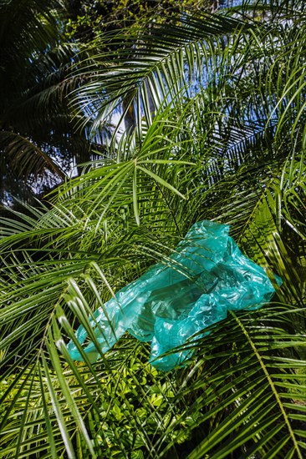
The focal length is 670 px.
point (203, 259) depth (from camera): 7.3 feet
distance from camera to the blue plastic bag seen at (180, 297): 7.2 feet
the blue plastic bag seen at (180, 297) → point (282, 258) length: 1.3 feet
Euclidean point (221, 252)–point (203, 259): 0.2 feet
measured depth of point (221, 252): 7.4 feet
